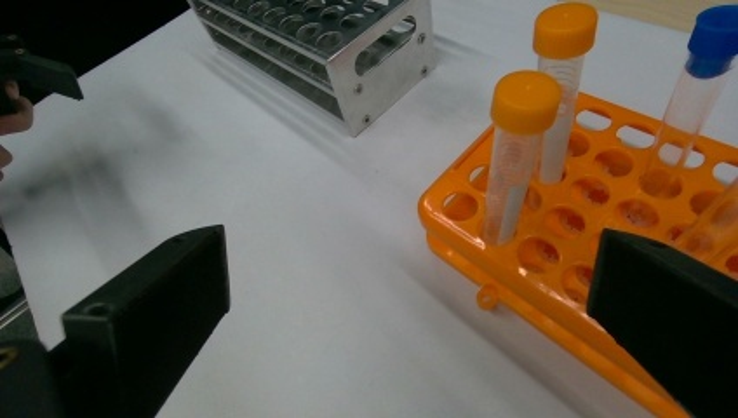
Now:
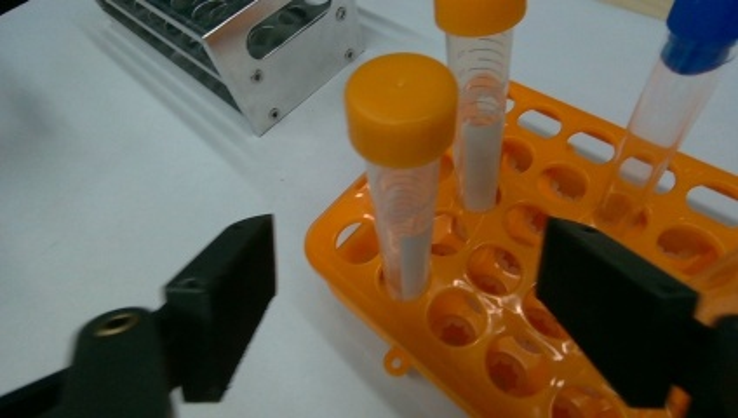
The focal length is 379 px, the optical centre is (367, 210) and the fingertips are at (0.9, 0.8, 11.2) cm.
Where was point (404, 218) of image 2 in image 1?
[515, 173]
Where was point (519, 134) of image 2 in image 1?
[579, 129]
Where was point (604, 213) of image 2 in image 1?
[648, 183]
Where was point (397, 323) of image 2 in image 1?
[492, 263]
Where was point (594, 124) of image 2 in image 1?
[637, 119]
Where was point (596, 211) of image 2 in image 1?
[641, 182]
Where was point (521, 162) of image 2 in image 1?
[577, 151]
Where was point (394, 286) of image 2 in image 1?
[491, 233]
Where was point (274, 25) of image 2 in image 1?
[369, 48]
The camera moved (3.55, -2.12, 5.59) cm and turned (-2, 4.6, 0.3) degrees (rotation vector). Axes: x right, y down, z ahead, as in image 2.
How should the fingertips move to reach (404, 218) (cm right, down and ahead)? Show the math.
Match in image 1: (515, 173)
Lens distortion: small
Without the rotation = (515, 173) rotated by (2, -4.6, -0.3) degrees = (481, 160)
Parallax in x = 481 - 404 = 77 px
Pixels from centre = 481 - 367 = 114 px
Depth = (focal length · move right - pixels from centre · move ahead) / parallax = (379 · 3.55 - 114 · 5.59) / 77 = (1345.45 - 637.26) / 77 = 708.19 / 77 = 9.2 cm
Right of the camera = (x - centre x) · depth / focal length = (404 - 367) · 9.2 / 379 = 0.9 cm
Down from the camera = (y - centre y) · depth / focal length = (218 - 210) · 9.2 / 379 = 0.2 cm
From the fingertips = (right, down, depth) - fingertips = (0.9, 0.2, 9.2) - (0.9, 0.8, 11.2) = (0.0, -0.6, -2.0) cm
Between the fingers? maybe
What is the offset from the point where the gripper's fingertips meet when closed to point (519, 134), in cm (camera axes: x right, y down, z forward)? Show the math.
Match in image 1: (579, 129)
Lens distortion: small, but the parallax is too slight for a reliable depth
Depth by eye ≈ 15.8 cm
Right of the camera = (x - centre x) · depth / focal length = (519 - 367) · 15.8 / 379 = 6.3 cm
Down from the camera = (y - centre y) · depth / focal length = (134 - 210) · 15.8 / 379 = -3.2 cm
From the fingertips = (right, down, depth) - fingertips = (6.3, -3.2, 15.8) - (0.9, 0.8, 11.2) = (5.4, -4.0, 4.6) cm
Between the fingers? no
